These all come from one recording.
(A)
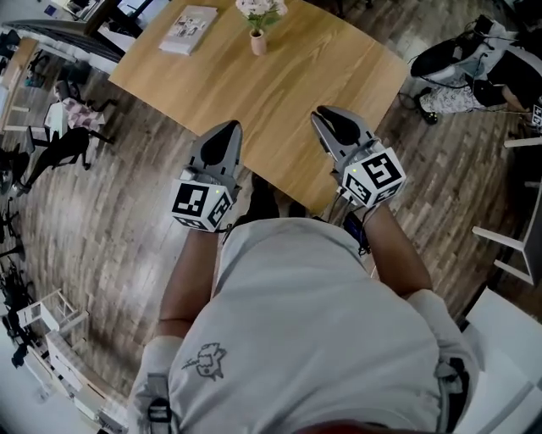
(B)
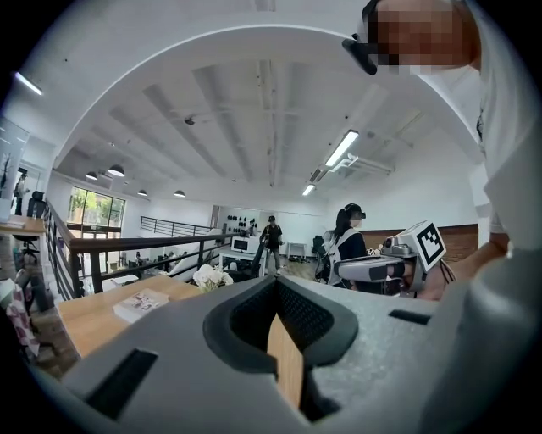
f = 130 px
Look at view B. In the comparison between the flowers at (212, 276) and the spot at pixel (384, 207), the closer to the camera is the flowers at (212, 276).
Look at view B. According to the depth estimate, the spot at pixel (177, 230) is 6.1 m from the camera.
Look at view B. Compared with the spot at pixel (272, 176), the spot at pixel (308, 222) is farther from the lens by 0.9 m.
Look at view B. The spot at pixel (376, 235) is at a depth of 2.8 m.
